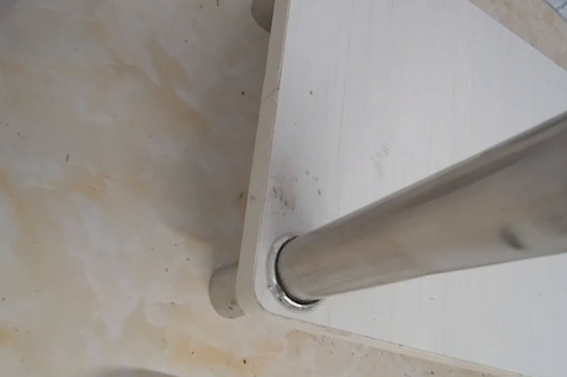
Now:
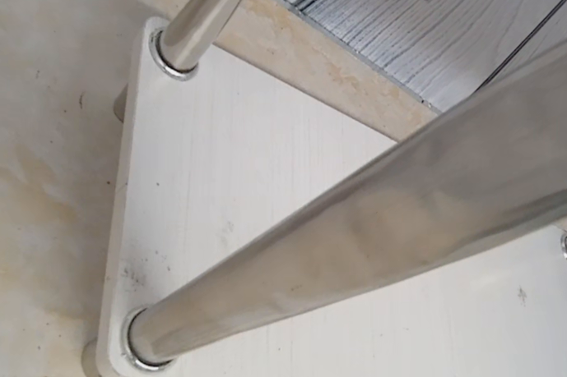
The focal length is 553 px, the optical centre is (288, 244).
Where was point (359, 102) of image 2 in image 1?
[512, 24]
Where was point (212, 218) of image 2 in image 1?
[368, 139]
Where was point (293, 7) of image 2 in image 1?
out of view
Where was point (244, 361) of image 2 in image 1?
[396, 310]
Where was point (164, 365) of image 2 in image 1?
[312, 303]
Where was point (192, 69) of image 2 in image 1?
out of view
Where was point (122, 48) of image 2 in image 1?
out of view
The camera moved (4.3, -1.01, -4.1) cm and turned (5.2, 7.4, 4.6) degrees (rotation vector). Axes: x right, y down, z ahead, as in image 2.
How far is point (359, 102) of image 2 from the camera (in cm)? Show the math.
Same point in image 1: (512, 24)
Lens distortion: small, but non-square pixels can throw off triangulation
Depth ≈ 53.4 cm
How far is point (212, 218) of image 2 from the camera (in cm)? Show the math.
Same point in image 1: (368, 139)
Lens distortion: small, but non-square pixels can throw off triangulation
Depth ≈ 30.7 cm
